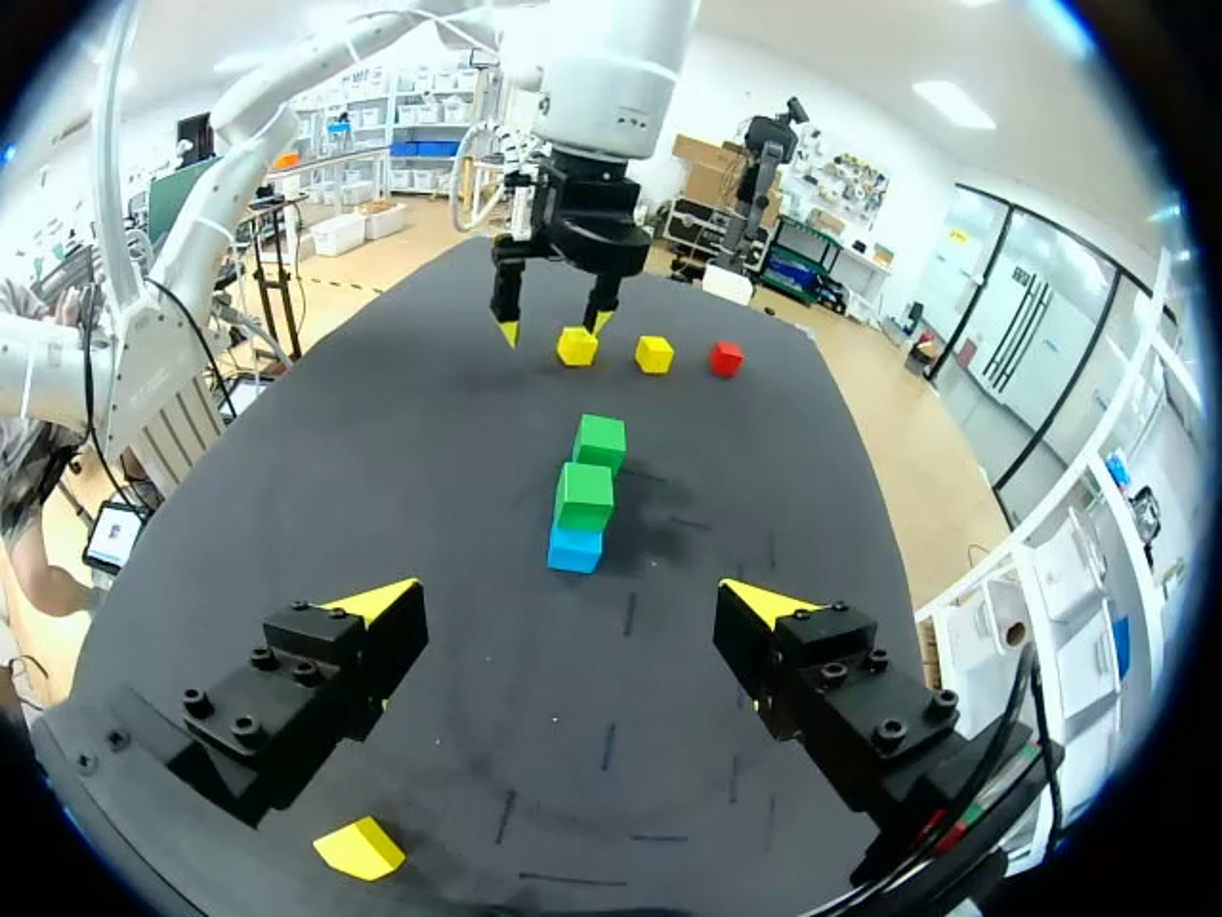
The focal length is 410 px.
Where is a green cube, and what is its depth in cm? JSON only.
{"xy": [587, 488], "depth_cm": 23.7}
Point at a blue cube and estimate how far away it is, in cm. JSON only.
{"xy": [575, 553], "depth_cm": 24.4}
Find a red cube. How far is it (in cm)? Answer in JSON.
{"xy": [728, 358], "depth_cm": 46.7}
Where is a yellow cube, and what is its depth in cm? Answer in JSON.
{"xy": [655, 354], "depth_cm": 43.3}
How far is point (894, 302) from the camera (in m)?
3.290
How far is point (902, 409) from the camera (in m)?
2.268
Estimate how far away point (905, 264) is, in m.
2.995
